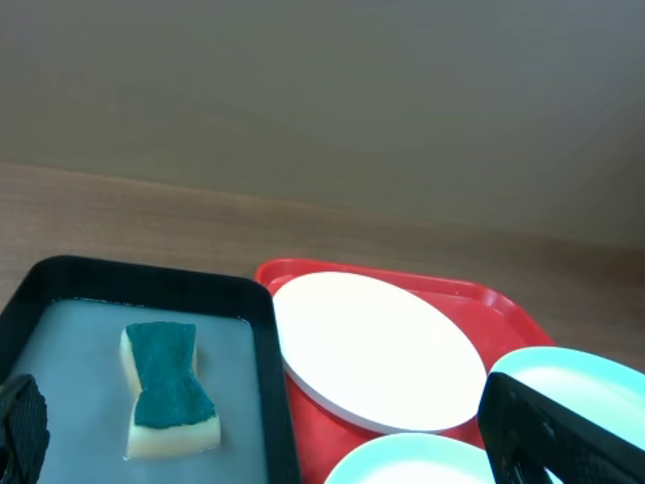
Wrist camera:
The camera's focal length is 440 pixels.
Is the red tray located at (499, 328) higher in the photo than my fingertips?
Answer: yes
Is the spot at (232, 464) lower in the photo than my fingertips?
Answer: yes
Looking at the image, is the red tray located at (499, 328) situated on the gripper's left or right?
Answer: right
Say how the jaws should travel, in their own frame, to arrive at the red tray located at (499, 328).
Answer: right: 9.9 inches / down: 8.3 inches / forward: 11.9 inches
